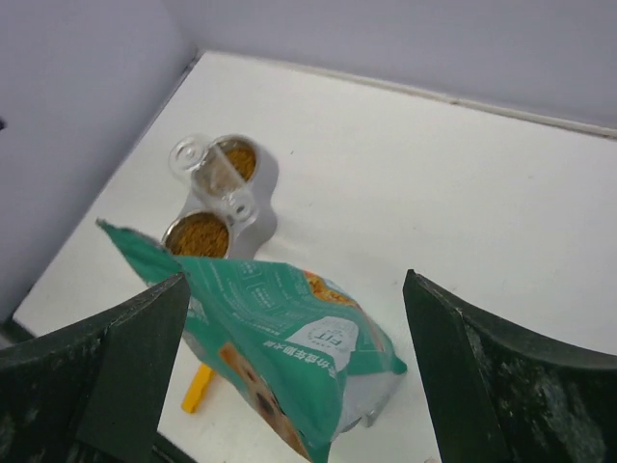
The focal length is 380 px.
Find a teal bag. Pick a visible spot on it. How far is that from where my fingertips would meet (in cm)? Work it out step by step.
Where the fingertips would meet: at (295, 283), depth ≈ 14.9 cm
Teal bag: at (275, 327), depth ≈ 30.3 cm
Ahead = object depth − fingertip depth = 30.3 − 14.9 = 15.4 cm
Right of the fingertips ≈ -2.3 cm
Down from the fingertips ≈ 5.6 cm
Distance = √(ahead² + right² + down²) = √(15.4² + (-2.3)² + 5.6²) = 16.5 cm
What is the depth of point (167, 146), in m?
0.798
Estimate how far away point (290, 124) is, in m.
0.742
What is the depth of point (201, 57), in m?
0.888
